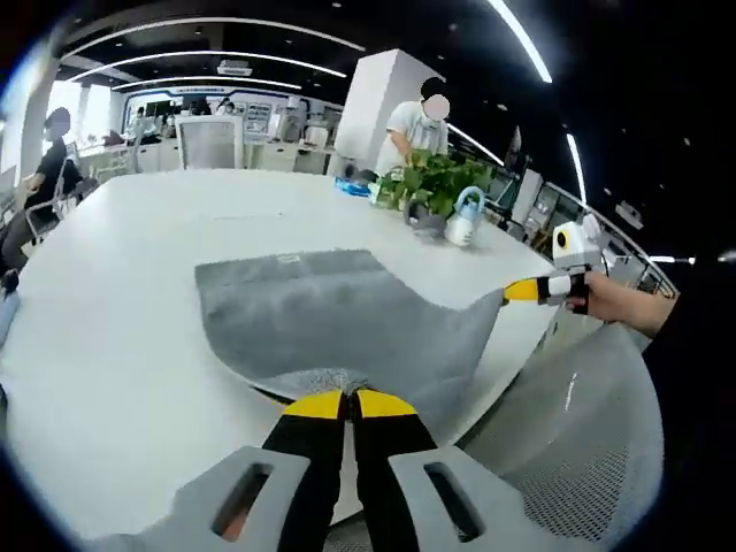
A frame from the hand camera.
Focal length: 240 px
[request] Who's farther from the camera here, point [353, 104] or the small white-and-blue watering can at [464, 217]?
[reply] point [353, 104]
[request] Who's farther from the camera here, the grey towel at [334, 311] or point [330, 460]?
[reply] the grey towel at [334, 311]
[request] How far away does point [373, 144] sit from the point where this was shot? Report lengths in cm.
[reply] 305.7 cm
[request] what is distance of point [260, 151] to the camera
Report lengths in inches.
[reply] 92.7 in
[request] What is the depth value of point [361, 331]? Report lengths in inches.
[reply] 12.2 in
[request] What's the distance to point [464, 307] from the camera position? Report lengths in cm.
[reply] 44.3 cm
